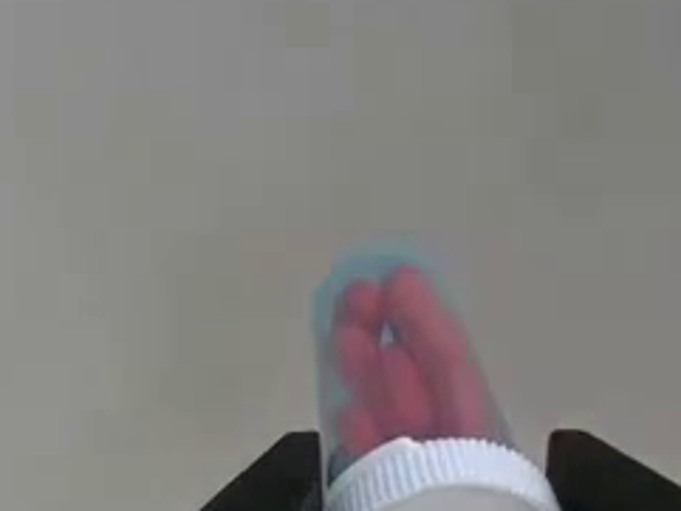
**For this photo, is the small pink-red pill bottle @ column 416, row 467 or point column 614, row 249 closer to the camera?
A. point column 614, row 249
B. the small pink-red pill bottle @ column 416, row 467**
B

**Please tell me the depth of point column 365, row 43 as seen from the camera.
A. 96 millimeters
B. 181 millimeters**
B

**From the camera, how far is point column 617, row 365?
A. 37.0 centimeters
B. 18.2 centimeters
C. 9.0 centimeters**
B

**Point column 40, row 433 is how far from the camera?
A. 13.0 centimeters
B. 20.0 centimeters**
B

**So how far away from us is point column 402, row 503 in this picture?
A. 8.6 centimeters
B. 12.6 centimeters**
A

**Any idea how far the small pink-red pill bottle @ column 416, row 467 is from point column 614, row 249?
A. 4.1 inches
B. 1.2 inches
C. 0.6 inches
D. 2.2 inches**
A

